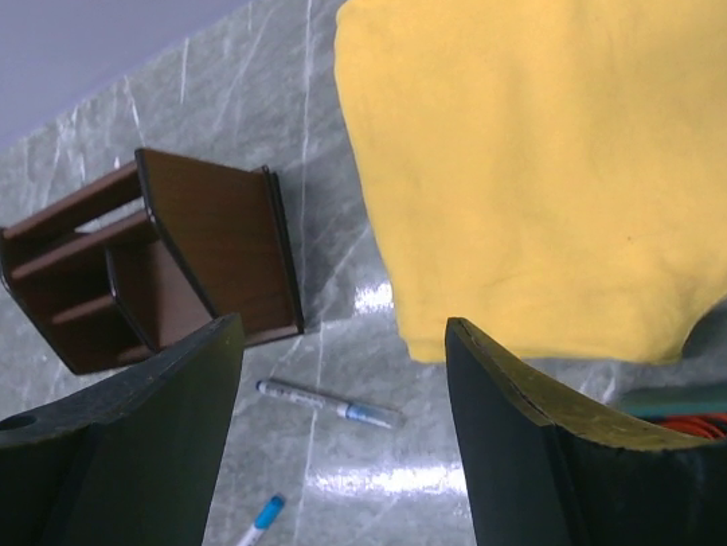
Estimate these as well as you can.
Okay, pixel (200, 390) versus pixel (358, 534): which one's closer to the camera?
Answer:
Pixel (200, 390)
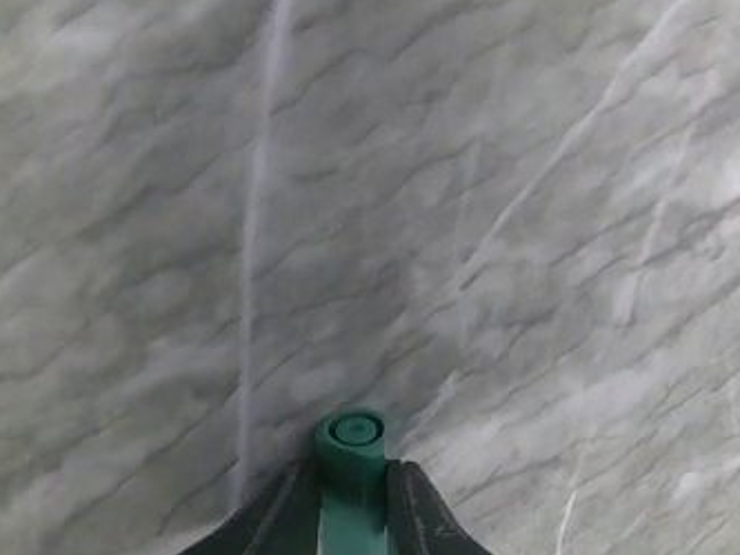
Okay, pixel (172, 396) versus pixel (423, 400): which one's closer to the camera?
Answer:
Pixel (172, 396)
